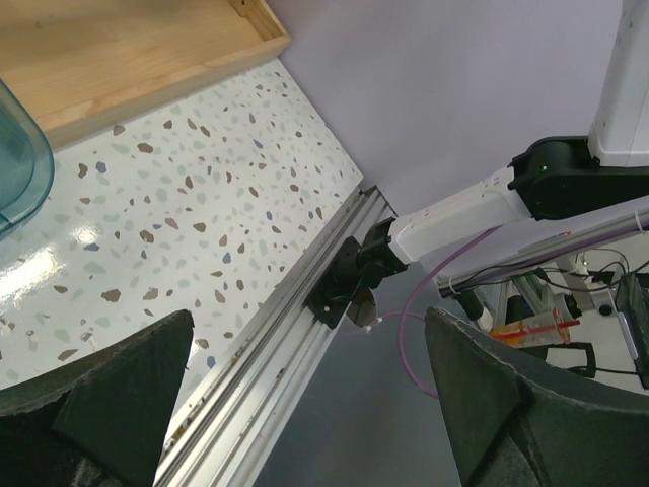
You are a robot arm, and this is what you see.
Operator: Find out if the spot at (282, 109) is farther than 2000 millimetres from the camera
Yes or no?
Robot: No
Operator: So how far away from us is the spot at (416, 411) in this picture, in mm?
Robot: Approximately 729 millimetres
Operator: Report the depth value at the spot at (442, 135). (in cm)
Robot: Approximately 80 centimetres
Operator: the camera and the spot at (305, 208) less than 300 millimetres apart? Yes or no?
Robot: No
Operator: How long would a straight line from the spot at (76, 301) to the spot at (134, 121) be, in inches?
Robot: Approximately 10 inches
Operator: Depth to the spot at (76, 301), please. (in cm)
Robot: Approximately 41 centimetres
